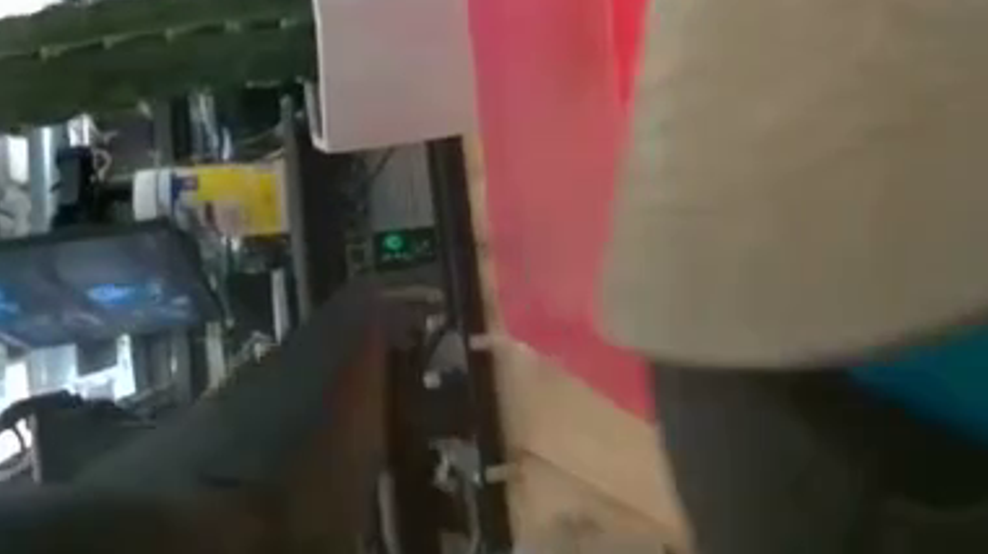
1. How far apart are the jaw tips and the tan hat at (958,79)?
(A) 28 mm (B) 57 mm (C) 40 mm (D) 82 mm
(B)
